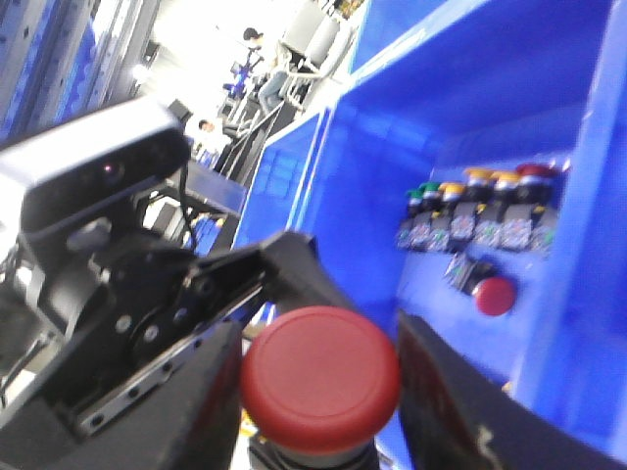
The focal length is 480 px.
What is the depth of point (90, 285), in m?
0.185
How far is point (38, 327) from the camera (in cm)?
29.1
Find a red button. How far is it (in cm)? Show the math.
Location: (320, 376)
Edges: (241, 380), (399, 380)
Size in pixels = 399 - 241 = 158 px
Physical size ~ 3.4 cm
Distance = focal length * physical size / size in pixels = 480 * 3.4 / 158 = 10.3 cm
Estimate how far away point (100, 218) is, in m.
0.202
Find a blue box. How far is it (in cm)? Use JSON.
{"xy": [504, 83], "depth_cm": 42.1}
